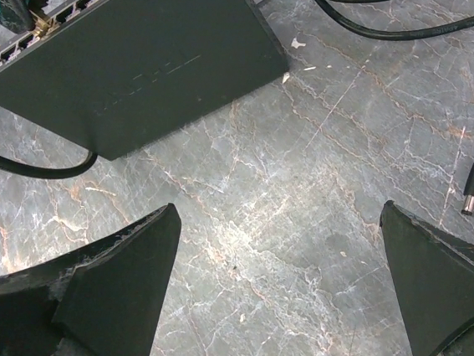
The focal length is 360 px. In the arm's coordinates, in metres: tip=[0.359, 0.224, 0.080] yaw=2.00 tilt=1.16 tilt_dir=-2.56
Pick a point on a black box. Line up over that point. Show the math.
Black box: pixel (160, 48)
Spot straight below the gripper: (321, 227)
Gap right in the picture ≈ -0.074 m
Gap up in the picture ≈ 0.097 m
Picture right, in the arm's axes = (cos(yaw), sin(yaw)) = (cos(2.00), sin(2.00)) = (-0.416, 0.909)
Picture up, in the arm's axes = (-sin(yaw), cos(yaw)) = (-0.909, -0.416)
Move = gap right × picture right + gap up × picture up = -0.074 × (-0.416, 0.909) + 0.097 × (-0.909, -0.416) = (-0.057, -0.108) m
Goal = tip + move = (0.359, 0.224) + (-0.057, -0.108) = (0.302, 0.116) m
Distance to move = √((-0.057)² + (-0.108)²) = 0.122 m
Lined up to begin with (within 0.02 m)? 0.122 ≥ 0.02, so no
